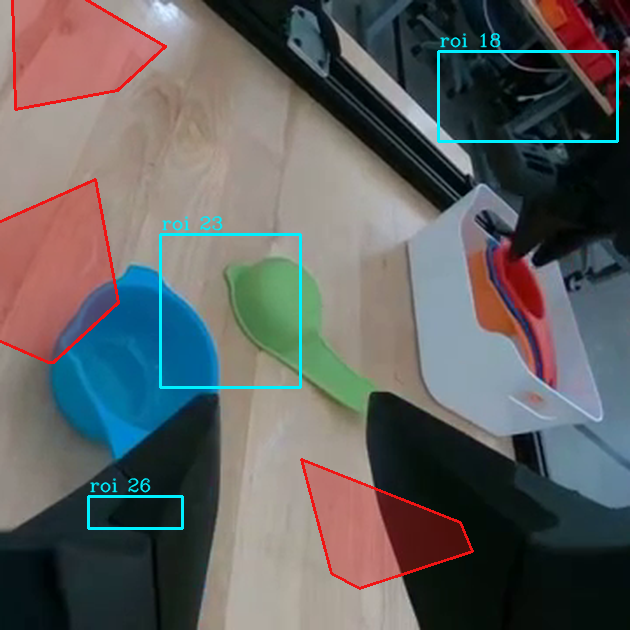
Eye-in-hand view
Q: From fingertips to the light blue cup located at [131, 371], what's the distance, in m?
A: 0.171
